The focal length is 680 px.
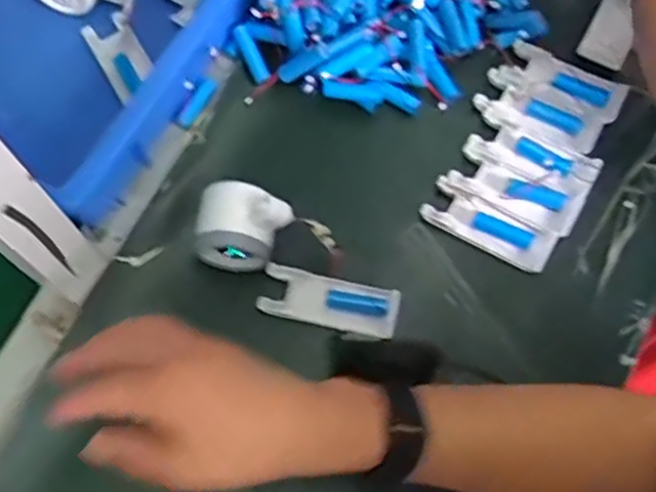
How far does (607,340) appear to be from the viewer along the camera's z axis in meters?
0.528

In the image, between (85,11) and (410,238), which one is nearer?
(410,238)

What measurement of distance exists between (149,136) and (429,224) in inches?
10.01

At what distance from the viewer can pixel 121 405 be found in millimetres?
365

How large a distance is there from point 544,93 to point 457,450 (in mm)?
339

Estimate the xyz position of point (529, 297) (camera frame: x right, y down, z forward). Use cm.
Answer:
(16.2, 4.2, 54.2)

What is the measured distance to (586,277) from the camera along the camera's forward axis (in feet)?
1.807

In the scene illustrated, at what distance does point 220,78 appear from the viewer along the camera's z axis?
0.604 meters

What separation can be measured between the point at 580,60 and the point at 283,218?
31.7 centimetres

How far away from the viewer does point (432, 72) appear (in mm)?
606

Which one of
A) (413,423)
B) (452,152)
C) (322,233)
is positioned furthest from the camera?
(452,152)

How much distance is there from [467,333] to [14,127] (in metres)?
0.416

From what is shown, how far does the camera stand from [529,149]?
0.583 meters

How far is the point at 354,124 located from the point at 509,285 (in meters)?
0.194

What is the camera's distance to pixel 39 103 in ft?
1.955

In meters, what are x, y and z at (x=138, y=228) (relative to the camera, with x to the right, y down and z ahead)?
(-0.154, -0.014, 0.553)

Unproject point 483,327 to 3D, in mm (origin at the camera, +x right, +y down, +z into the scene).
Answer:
(123, 65, 531)

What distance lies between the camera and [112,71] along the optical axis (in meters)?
0.609

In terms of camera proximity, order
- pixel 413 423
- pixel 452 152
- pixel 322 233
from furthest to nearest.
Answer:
pixel 452 152, pixel 322 233, pixel 413 423

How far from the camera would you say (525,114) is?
0.597 metres

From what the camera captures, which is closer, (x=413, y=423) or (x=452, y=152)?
(x=413, y=423)

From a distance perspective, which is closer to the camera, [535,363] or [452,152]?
[535,363]

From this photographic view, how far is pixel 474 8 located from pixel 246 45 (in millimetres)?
206
